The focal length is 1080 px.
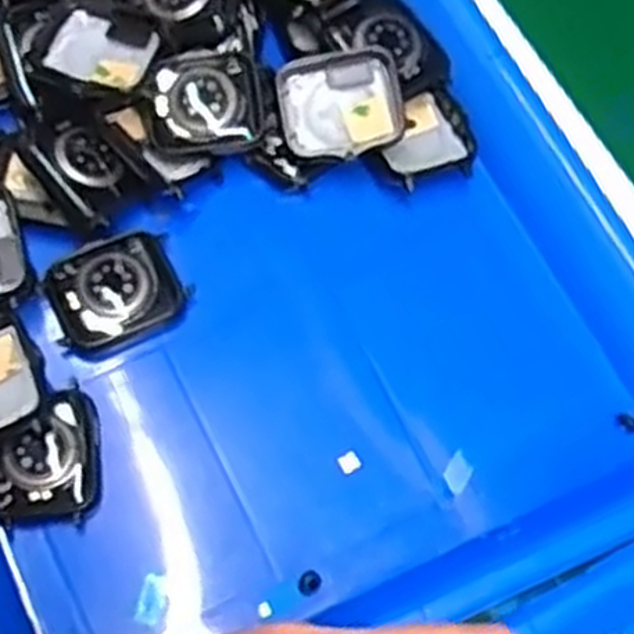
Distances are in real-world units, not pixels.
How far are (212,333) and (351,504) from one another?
0.247 ft

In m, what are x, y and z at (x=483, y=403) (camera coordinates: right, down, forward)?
(0.056, 0.029, 0.374)

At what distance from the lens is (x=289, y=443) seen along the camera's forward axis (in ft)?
1.18

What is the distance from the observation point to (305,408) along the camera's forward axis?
0.36 m

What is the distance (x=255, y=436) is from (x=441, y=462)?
0.06m

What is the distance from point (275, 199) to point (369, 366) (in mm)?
71

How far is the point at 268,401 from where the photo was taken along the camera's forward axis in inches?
14.35

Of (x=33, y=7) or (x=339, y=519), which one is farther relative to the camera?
(x=33, y=7)

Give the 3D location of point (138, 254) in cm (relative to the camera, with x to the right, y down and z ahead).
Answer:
(-6.2, -2.2, 36.8)

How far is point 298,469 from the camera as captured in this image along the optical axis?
356mm

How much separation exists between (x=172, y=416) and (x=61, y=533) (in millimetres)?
53

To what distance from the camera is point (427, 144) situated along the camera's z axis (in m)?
0.41

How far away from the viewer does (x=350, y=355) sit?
0.38m

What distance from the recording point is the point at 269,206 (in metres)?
0.39

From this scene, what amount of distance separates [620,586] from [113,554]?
15.6cm

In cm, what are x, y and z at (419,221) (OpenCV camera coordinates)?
(3.6, -3.4, 39.5)

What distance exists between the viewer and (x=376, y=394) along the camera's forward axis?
0.37 metres

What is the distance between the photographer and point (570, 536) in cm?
33.8

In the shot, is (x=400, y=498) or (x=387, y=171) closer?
(x=400, y=498)

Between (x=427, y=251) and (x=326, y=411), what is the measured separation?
2.79 inches

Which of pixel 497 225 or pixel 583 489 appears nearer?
pixel 583 489
